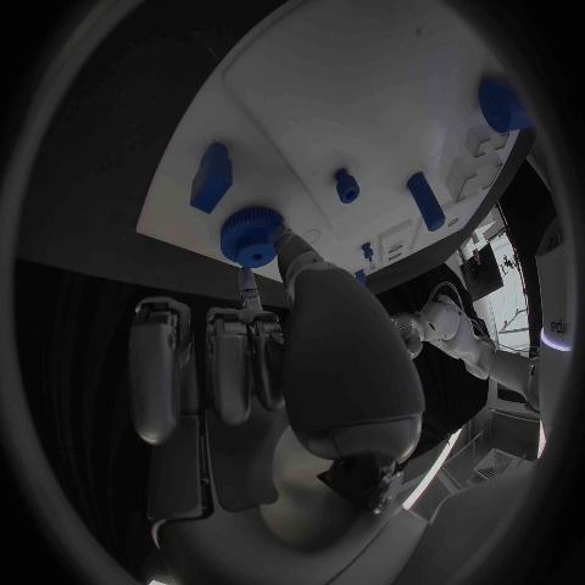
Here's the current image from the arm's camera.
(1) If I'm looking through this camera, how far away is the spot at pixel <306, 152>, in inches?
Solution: Somewhere near 2.9 in.
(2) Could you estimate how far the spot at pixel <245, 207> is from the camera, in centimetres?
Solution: Maybe 11.7 cm.
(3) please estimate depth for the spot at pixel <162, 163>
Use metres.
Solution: It's roughly 0.067 m from the lens.
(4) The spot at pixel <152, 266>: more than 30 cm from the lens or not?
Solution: No
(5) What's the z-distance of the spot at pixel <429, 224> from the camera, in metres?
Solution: Roughly 0.091 m from the viewpoint.
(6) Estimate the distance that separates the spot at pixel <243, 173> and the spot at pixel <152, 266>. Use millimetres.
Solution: Estimated: 134 mm.
